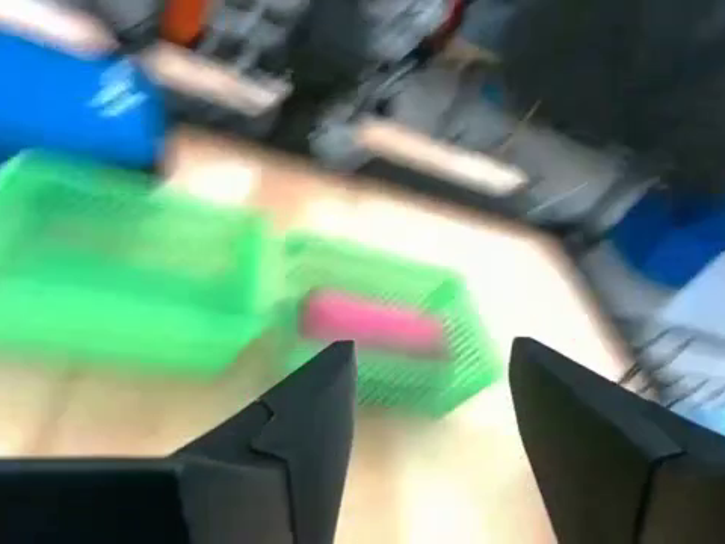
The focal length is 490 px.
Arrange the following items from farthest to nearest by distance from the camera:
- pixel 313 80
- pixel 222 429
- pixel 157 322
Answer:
pixel 313 80, pixel 157 322, pixel 222 429

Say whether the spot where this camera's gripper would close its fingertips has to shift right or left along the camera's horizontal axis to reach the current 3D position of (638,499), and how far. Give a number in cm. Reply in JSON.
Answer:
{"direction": "right", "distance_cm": 1.9}

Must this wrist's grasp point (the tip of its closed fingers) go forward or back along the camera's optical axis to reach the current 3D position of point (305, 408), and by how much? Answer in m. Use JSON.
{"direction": "back", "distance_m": 0.037}

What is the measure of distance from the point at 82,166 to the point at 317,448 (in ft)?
1.05

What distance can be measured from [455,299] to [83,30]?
0.49m

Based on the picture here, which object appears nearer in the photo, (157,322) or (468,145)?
(157,322)

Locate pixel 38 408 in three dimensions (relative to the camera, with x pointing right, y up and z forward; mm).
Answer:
(-161, -68, 247)

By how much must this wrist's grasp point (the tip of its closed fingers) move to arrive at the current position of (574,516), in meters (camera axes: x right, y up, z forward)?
(0.018, -0.020, -0.034)

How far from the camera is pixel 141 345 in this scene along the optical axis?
26.5cm

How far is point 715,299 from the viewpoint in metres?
2.96

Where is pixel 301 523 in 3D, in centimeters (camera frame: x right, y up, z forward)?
(-0.8, -3.3, 6.4)

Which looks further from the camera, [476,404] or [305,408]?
[476,404]

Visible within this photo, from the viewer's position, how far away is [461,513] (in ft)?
0.96

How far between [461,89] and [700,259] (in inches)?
71.53

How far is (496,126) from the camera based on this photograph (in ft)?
11.07

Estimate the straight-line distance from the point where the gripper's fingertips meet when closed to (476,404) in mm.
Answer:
280

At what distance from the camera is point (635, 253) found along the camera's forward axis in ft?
9.70

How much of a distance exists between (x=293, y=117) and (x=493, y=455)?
386 millimetres

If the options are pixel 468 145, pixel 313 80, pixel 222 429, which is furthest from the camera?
pixel 468 145

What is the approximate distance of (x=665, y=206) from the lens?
2815 mm

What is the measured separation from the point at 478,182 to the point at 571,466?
0.61m

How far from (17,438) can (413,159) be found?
51.2 centimetres

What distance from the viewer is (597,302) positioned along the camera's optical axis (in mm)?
554

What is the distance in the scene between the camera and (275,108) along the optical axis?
534mm

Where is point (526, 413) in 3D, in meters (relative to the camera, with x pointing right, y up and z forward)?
(0.032, -0.027, 0.092)

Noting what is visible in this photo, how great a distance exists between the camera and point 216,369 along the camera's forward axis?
0.960 feet

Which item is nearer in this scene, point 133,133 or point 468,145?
point 133,133
